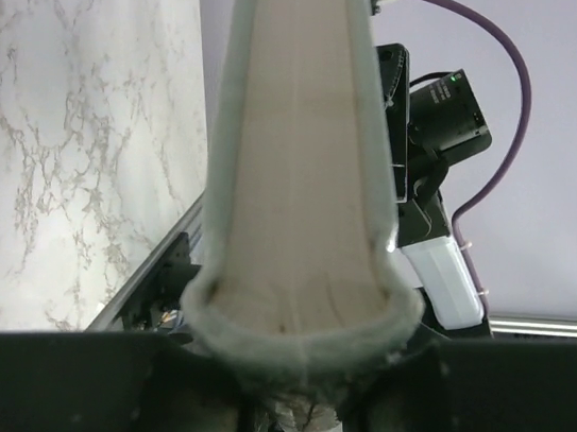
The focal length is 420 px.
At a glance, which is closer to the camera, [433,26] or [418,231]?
[418,231]

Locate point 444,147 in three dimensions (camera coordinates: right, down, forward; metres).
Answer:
(0.132, -0.058, 0.342)

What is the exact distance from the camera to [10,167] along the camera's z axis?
30.0 centimetres

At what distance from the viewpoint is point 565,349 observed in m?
0.033

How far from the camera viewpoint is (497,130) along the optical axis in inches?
28.38

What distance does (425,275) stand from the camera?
1.480ft

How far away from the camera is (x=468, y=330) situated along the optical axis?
493mm

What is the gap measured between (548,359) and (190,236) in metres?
0.680

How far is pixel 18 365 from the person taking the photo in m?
0.035

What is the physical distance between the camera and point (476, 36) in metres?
0.663

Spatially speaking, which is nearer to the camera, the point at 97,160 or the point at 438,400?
the point at 438,400

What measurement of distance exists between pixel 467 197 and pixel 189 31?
0.572m

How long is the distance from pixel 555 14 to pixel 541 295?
555 mm

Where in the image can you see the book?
(299, 139)

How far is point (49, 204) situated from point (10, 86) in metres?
0.095

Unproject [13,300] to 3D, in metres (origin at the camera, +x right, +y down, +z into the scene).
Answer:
(-0.201, 0.062, 0.314)

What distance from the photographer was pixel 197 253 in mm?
714

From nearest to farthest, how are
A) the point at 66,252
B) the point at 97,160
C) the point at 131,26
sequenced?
the point at 66,252
the point at 97,160
the point at 131,26
